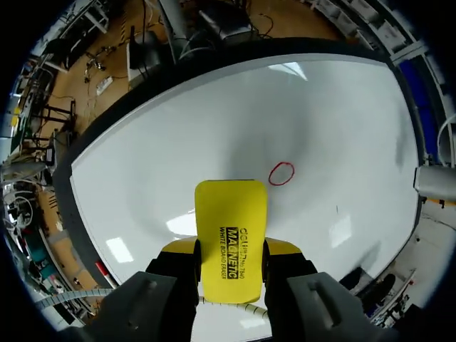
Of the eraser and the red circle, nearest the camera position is the eraser.
